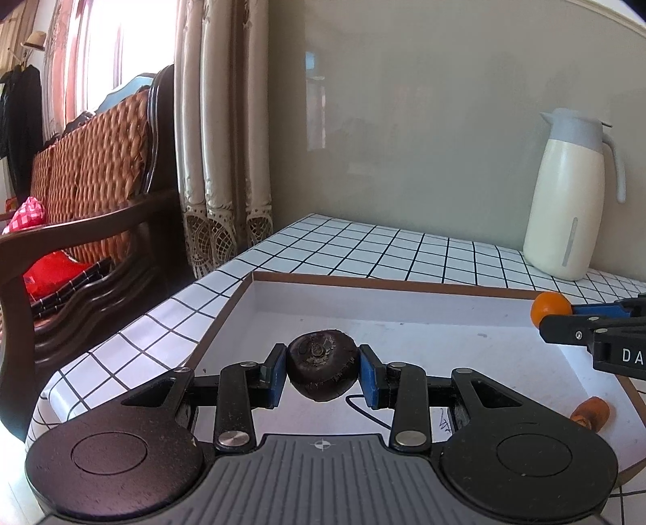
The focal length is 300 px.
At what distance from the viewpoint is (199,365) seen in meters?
0.185

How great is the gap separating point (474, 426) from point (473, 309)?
0.237 metres

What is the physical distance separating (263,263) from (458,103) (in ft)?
1.440

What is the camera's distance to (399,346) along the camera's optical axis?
0.840 ft

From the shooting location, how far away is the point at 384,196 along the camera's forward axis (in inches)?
22.43

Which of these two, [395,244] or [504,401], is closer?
[504,401]

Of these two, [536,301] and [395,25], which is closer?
[536,301]

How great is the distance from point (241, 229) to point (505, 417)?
61.5 centimetres

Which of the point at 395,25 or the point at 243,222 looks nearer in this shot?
the point at 395,25

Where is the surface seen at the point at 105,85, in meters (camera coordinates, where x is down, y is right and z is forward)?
(-0.902, -1.016, 0.907)

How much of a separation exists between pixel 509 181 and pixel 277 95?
0.501 m

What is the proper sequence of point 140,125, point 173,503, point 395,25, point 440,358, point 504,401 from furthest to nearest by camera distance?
point 140,125
point 395,25
point 440,358
point 504,401
point 173,503

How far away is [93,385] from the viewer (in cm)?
19.4

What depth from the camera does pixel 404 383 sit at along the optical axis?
0.088m

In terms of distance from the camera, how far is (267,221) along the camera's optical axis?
0.633 meters

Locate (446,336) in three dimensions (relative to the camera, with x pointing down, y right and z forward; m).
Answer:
(0.055, 0.116, 0.266)

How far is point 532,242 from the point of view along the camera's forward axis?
1.335ft

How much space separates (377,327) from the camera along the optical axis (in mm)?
281

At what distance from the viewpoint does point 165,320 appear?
11.21 inches

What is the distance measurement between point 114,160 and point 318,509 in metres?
0.886

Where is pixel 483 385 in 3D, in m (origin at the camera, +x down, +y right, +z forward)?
(0.034, 0.051, 0.082)

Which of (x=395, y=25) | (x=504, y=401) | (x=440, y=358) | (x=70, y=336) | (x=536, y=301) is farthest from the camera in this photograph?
(x=70, y=336)

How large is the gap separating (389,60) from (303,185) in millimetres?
323
